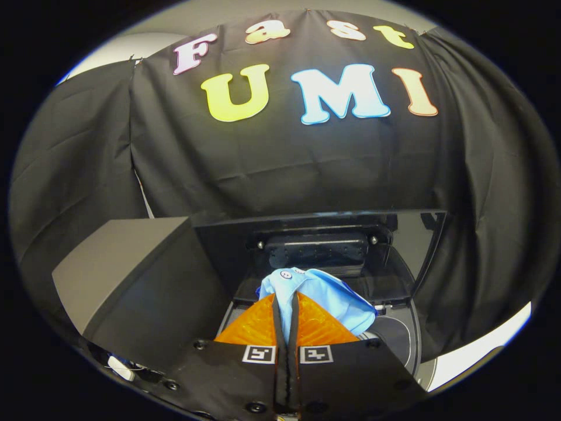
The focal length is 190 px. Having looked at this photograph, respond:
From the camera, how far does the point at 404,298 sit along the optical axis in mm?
260

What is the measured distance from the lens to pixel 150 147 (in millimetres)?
754

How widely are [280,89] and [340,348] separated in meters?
0.870

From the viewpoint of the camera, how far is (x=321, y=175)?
0.748m

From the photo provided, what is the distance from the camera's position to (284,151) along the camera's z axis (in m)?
0.748

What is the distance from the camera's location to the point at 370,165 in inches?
26.91

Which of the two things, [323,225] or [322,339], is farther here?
[323,225]

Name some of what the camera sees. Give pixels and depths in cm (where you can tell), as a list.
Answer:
- washing machine (401, 333): 20.4 cm
- light blue garment (319, 295)

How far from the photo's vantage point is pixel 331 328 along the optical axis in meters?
0.081

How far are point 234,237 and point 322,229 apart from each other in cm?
13.0

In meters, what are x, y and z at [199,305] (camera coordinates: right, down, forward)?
(-0.149, 0.193, 0.283)

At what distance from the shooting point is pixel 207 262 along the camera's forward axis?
33.0cm

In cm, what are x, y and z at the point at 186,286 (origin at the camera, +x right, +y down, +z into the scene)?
(-16.2, 14.5, 27.2)

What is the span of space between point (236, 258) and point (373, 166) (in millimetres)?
654

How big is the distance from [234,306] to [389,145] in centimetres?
80.0

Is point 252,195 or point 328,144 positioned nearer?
point 328,144

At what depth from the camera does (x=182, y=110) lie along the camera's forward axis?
28.18 inches

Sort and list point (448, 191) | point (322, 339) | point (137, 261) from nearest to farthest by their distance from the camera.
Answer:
point (322, 339) < point (137, 261) < point (448, 191)
